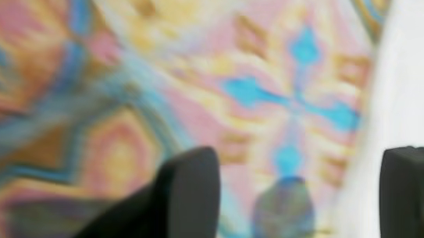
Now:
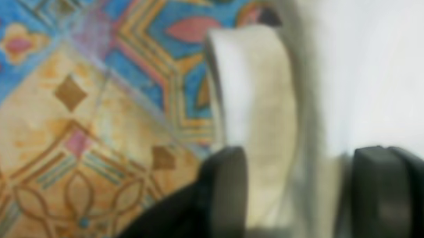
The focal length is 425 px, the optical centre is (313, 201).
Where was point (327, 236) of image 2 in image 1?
out of view
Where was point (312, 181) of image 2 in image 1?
out of view
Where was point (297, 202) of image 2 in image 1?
out of view
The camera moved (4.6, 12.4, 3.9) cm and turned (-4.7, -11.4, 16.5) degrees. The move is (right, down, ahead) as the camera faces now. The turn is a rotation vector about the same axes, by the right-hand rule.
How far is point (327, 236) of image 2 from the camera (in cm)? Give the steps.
In image 1: out of view, so can't triangulate
Depth ≈ 11.8 cm
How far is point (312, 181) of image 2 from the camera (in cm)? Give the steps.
In image 1: out of view, so can't triangulate
Depth ≈ 11.5 cm
